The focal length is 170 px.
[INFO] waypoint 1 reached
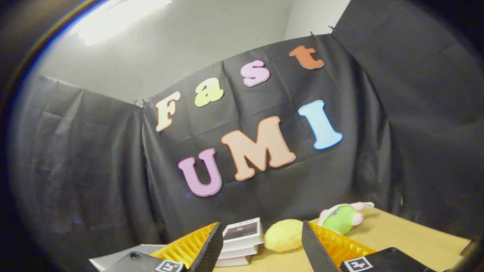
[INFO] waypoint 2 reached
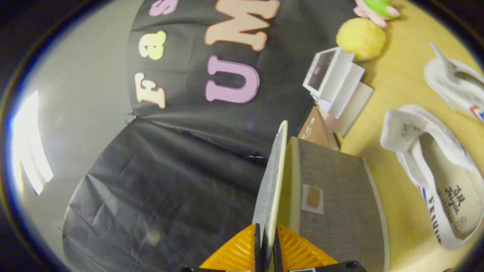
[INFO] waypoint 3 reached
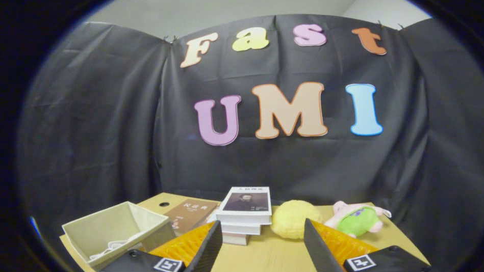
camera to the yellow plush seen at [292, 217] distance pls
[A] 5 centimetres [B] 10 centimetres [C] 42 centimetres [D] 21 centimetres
C
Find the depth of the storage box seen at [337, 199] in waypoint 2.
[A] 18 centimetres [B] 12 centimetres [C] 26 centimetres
A
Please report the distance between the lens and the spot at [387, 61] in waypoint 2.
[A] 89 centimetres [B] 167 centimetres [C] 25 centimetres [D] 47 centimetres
C
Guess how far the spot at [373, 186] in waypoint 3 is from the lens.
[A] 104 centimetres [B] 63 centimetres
B
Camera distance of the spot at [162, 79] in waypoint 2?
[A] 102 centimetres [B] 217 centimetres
A
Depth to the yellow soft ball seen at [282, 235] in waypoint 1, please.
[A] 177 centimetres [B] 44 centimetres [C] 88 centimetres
B
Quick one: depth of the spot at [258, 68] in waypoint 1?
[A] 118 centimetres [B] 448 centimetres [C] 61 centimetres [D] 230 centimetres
A
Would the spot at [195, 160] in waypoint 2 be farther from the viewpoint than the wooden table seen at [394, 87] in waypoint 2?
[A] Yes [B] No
A
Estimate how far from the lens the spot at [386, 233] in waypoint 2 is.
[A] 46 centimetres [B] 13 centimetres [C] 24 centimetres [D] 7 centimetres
B
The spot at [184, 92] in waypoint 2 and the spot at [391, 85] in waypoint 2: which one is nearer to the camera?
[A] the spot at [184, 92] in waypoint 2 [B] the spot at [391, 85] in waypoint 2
B
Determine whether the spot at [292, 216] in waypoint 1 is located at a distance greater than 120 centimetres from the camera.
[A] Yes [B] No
B
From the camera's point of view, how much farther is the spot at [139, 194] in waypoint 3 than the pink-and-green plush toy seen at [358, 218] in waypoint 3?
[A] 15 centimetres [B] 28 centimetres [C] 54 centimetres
C
